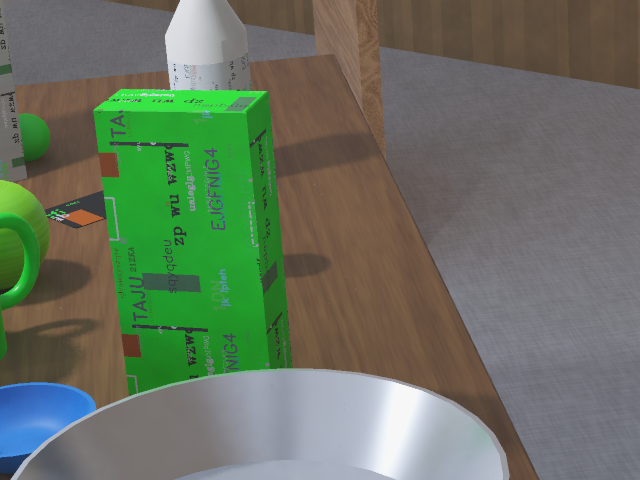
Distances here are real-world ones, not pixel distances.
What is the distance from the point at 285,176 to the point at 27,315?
0.971 feet

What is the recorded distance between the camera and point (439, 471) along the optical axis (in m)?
0.862

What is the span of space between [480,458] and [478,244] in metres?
1.999

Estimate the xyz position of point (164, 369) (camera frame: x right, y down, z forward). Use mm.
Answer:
(-90, 75, 993)

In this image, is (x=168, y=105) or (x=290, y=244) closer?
(x=168, y=105)

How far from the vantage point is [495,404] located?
96.3cm

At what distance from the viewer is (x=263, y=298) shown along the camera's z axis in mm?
958

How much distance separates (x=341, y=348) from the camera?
1047 mm

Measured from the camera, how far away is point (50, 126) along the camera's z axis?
1.528 metres

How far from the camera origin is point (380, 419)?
89.7cm

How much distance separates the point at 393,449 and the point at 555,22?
9.410 feet

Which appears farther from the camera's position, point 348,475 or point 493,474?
point 348,475

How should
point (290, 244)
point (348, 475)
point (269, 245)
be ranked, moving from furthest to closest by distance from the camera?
point (290, 244) → point (269, 245) → point (348, 475)

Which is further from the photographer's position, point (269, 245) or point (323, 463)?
point (269, 245)

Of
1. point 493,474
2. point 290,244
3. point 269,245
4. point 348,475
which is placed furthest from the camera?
point 290,244

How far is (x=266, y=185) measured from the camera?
3.133 feet

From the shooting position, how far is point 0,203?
1.142 meters

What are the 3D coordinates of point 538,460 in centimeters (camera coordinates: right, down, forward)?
(27.2, 27.4, 213.4)

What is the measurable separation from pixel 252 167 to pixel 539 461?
1.279 metres

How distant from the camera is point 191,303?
0.972m

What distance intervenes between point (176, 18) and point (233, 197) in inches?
15.85

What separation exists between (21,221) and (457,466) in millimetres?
371

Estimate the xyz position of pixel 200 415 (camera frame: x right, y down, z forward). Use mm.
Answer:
(-64, 93, 913)
